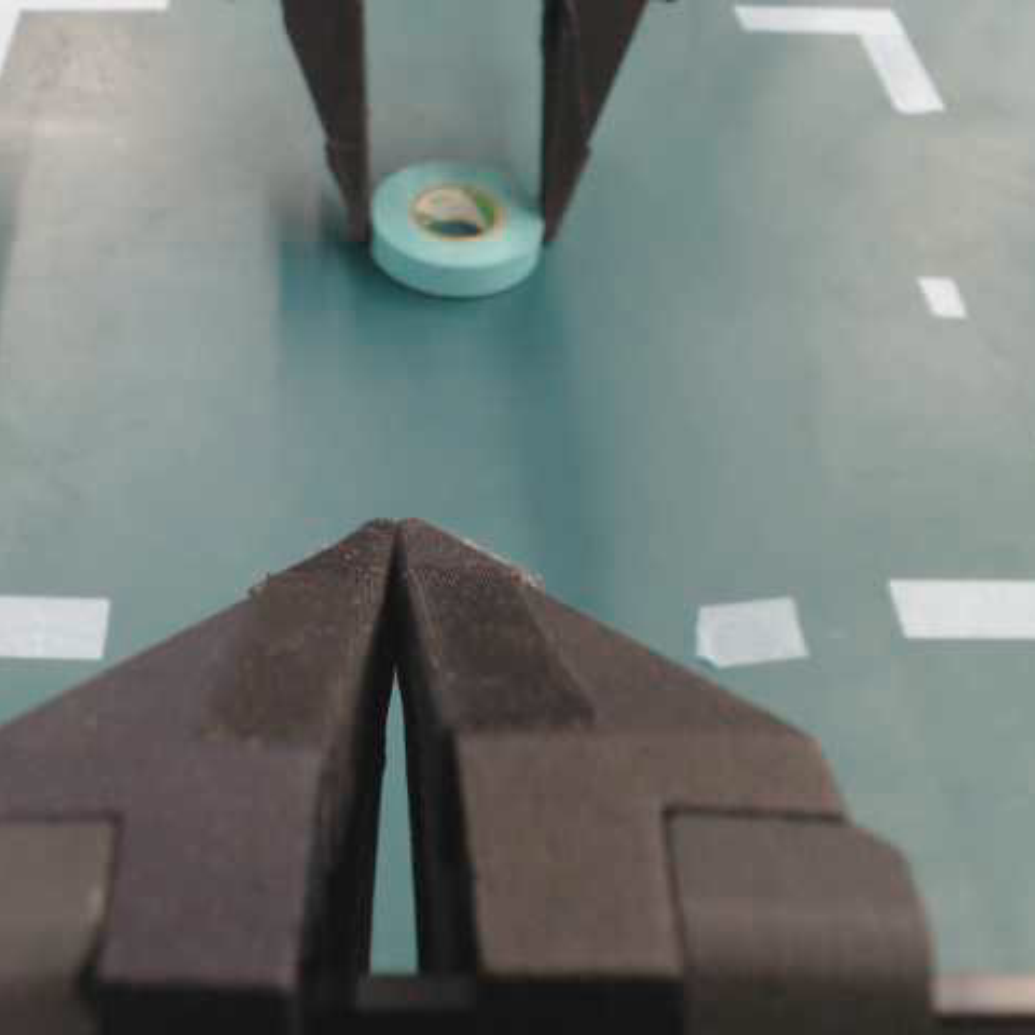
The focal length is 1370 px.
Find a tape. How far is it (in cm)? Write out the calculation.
Pixel: (456, 236)
Edges: (374, 229), (542, 229)
Size in pixels = 542 - 374 = 168 px
Actual size ≈ 4.9 cm
Distance from the camera = focal length · actual size / size in pixels = 1370 · 4.9 / 168 = 40.0 cm
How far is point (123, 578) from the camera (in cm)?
32.7
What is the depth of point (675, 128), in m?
0.459
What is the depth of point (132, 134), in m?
0.445
